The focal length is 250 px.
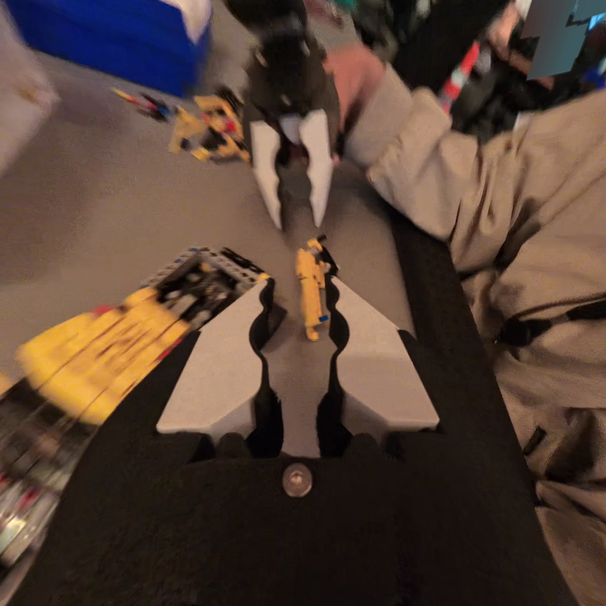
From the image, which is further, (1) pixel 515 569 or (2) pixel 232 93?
(2) pixel 232 93

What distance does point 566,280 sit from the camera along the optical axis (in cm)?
27.5

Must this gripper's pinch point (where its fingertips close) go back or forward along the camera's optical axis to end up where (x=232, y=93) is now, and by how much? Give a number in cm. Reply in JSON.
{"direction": "forward", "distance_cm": 25.9}

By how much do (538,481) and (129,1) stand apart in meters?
0.670

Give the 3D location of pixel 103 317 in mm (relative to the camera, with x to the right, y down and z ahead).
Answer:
(-116, 8, 148)

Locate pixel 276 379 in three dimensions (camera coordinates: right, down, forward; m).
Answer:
(-0.025, 0.070, 0.233)

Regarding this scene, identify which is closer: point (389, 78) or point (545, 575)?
point (545, 575)

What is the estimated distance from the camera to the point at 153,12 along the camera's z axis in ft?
0.957

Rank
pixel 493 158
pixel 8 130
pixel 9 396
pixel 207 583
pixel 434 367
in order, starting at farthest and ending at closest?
pixel 493 158, pixel 8 130, pixel 9 396, pixel 434 367, pixel 207 583

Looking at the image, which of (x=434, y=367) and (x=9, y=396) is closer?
(x=434, y=367)

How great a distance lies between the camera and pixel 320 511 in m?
0.045

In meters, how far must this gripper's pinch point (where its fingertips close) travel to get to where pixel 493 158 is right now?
0.345

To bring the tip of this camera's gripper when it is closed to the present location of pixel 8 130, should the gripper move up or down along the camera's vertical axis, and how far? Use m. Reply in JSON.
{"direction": "up", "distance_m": 0.150}

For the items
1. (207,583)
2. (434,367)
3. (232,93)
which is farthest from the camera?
(232,93)

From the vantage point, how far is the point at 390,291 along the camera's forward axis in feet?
1.107

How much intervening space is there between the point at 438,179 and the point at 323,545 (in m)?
0.405

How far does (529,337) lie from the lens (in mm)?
277

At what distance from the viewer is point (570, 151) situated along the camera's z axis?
0.275m

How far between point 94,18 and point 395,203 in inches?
16.73

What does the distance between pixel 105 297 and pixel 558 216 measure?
472mm

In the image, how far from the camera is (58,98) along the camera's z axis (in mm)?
297

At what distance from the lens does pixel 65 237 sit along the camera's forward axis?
8.96 inches

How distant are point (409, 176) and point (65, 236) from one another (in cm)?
38.4

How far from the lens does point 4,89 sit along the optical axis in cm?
23.7

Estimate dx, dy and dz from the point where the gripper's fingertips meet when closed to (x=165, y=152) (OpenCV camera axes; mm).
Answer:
(-170, -172, 162)

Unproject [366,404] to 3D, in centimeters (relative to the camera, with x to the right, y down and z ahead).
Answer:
(1.7, 2.7, 6.8)
